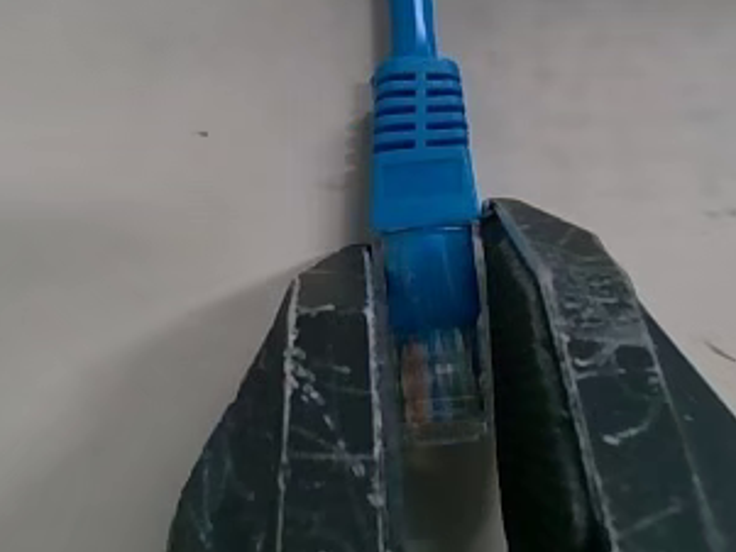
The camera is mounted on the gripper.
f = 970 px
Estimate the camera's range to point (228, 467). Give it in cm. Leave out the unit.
6.7
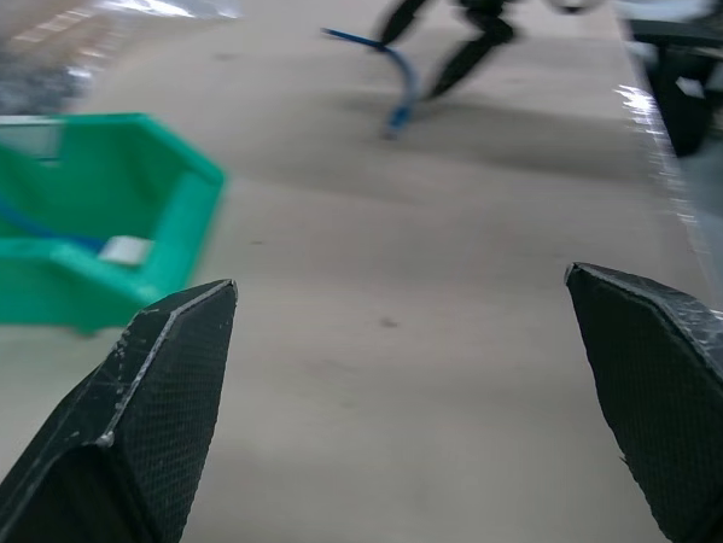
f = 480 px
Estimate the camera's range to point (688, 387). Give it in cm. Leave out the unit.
6.4
